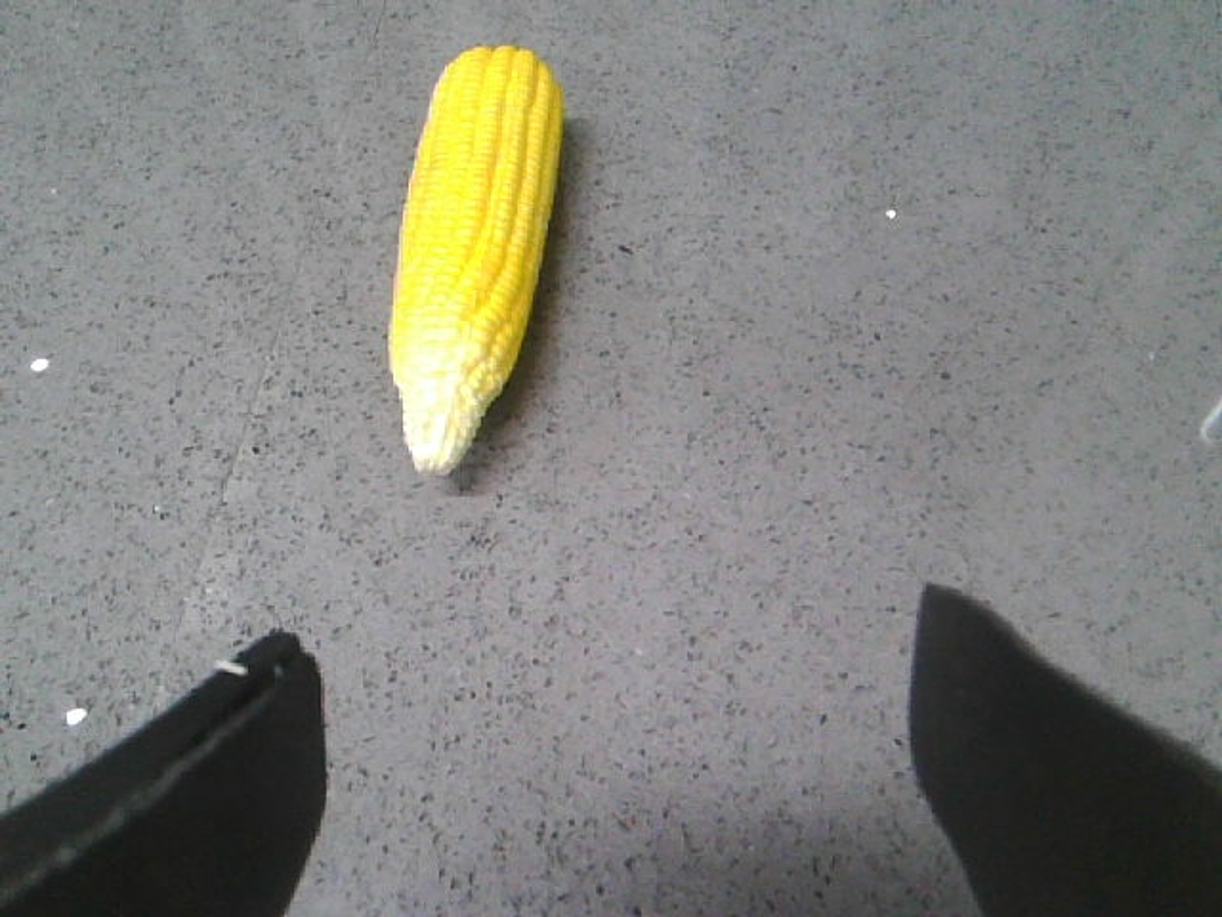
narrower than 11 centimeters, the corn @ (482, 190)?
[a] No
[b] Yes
b
